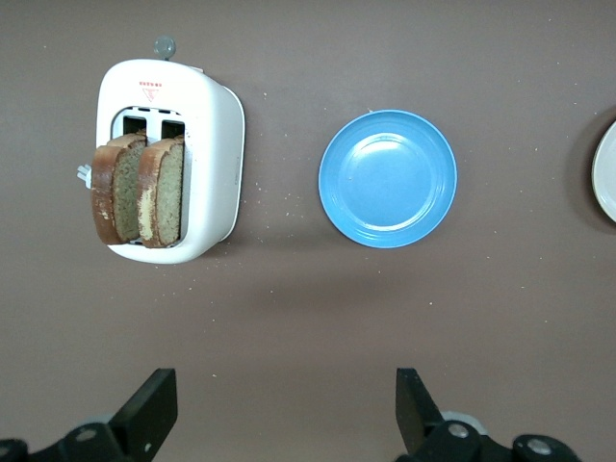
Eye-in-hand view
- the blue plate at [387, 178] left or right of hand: Right.
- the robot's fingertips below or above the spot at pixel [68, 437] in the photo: Above.
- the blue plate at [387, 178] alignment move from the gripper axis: Right by 0.122 m; up by 0.112 m.
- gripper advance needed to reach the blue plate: 0.400 m.
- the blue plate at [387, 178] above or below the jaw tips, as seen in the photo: Above.
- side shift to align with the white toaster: Left by 0.094 m.
